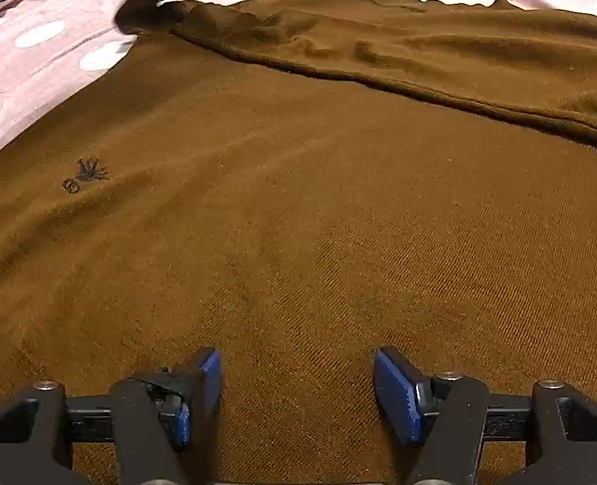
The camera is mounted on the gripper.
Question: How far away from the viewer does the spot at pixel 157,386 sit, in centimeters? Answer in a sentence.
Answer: The spot at pixel 157,386 has a depth from the camera of 9.0 centimeters.

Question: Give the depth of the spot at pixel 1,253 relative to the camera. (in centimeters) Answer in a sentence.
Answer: The z-distance from the camera to the spot at pixel 1,253 is 21.4 centimeters.

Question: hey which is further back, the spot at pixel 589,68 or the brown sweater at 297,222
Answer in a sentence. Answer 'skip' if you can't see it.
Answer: Comparing how far the spot at pixel 589,68 and the brown sweater at 297,222 are from the camera, the farther is the spot at pixel 589,68.

